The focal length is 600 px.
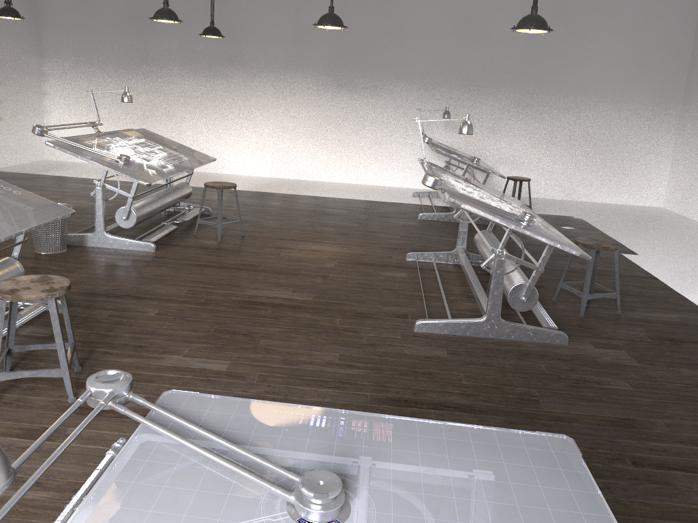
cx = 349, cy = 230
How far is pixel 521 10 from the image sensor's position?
9375 millimetres

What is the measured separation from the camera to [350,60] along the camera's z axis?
9.69m

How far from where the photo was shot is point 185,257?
519cm

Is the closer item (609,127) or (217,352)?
(217,352)

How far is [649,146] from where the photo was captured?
9700 millimetres

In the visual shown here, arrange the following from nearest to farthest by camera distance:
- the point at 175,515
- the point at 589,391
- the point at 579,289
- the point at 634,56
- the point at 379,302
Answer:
the point at 175,515 → the point at 589,391 → the point at 379,302 → the point at 579,289 → the point at 634,56

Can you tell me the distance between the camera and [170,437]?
117 centimetres

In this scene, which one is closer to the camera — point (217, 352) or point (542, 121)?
point (217, 352)

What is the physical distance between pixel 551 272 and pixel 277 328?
9.52 ft

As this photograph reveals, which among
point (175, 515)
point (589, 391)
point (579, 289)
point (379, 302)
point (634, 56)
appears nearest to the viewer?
point (175, 515)

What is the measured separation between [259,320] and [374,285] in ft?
3.89

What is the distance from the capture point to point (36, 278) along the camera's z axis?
2841mm

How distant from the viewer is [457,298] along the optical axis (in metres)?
4.60

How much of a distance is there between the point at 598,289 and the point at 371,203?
381cm

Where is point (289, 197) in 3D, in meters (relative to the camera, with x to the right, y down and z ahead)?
(-0.83, -0.45, 8.36)

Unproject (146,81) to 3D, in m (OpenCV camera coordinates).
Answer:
(-3.35, -2.46, 9.97)

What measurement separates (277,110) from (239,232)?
4.25 m

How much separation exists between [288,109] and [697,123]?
6273 millimetres

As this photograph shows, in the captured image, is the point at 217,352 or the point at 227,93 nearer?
the point at 217,352

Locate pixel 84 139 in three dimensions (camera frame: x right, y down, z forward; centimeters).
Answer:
(-240, -82, 549)

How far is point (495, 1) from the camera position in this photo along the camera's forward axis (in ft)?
30.7

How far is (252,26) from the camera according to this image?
9.67 meters

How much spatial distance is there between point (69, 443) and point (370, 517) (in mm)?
550
